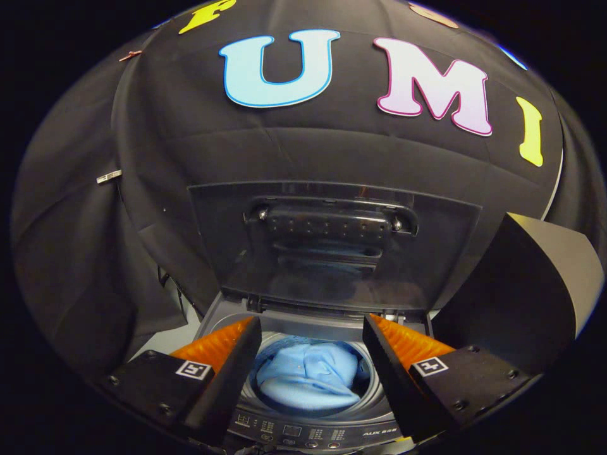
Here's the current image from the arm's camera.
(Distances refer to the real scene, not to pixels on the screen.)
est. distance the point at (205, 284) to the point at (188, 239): 12.0 inches
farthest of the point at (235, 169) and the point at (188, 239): the point at (188, 239)
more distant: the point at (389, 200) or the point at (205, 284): the point at (205, 284)
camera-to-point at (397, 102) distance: 14.8 inches
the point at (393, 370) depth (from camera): 2.8 inches
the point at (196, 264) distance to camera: 32.7 inches
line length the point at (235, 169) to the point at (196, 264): 21.9 inches
